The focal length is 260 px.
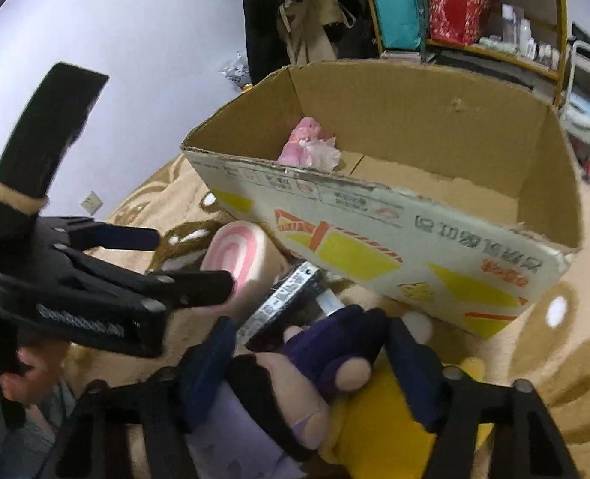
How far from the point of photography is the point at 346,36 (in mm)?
855

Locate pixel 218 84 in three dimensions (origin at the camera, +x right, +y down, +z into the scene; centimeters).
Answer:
(-36.5, -72.8, 105.3)

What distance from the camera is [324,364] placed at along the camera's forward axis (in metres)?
0.095

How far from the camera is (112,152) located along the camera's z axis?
92.9 cm

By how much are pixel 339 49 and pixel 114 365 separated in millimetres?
1220

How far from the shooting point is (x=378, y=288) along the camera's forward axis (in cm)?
17.5

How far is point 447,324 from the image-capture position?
0.509 feet

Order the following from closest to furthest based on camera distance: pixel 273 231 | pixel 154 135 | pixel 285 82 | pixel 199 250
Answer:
pixel 273 231 < pixel 285 82 < pixel 199 250 < pixel 154 135

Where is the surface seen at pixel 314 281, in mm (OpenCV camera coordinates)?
(12, 25, 158)

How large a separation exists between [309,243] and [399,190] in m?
0.097

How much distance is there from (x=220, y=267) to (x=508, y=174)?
25.1 centimetres

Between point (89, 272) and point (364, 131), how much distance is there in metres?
0.254

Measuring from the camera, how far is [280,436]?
7.6 centimetres

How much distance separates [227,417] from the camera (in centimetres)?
7.5

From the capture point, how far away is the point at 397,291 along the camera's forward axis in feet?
0.529

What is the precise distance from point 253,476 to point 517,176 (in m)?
0.274

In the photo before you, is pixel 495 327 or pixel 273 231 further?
pixel 273 231

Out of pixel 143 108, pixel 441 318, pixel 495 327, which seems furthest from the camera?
pixel 143 108

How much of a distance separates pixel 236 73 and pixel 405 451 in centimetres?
126.1

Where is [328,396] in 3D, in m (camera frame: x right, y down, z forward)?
(0.013, 0.064, 0.094)

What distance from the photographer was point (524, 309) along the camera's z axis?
0.090 meters

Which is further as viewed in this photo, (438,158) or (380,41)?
(380,41)

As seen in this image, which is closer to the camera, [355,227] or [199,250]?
[355,227]
